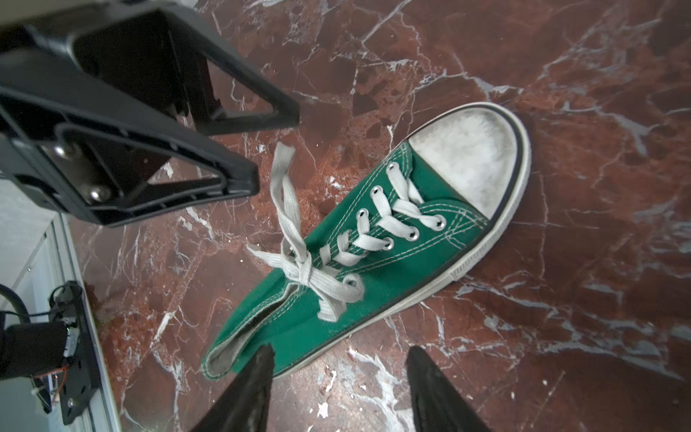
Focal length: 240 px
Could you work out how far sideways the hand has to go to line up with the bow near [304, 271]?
It comes to 0.018 m left.
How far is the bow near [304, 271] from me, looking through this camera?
0.147 m, roughly.
